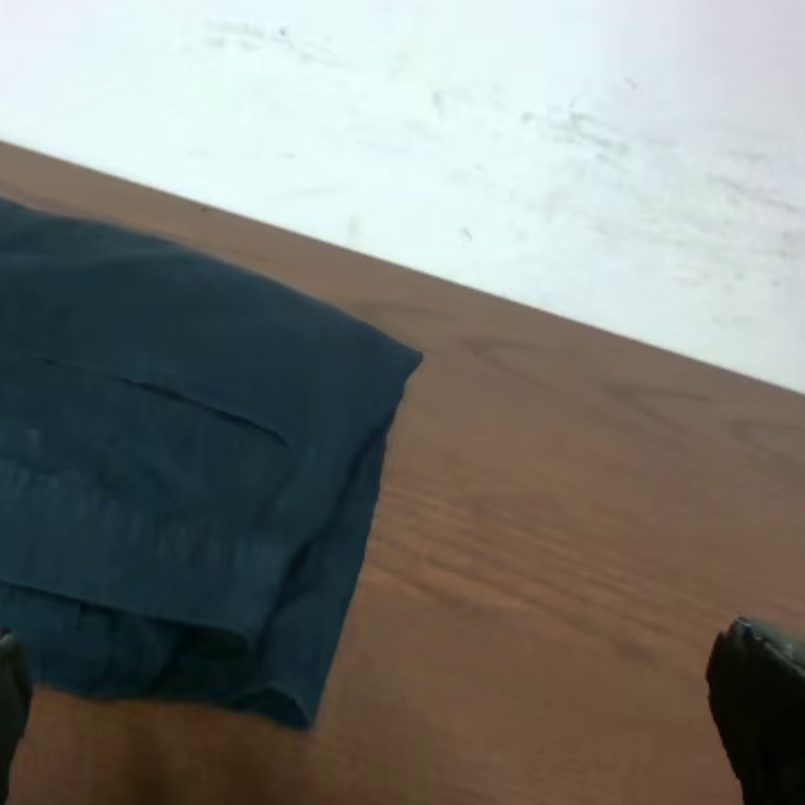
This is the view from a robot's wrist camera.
**Is the black garment @ (x=25, y=425) leftwards compared to the claw? (yes/no)**
yes

**what's the forward distance to the black garment @ (x=25, y=425) from the fingertips along the approach axis**
About 169mm along the axis.

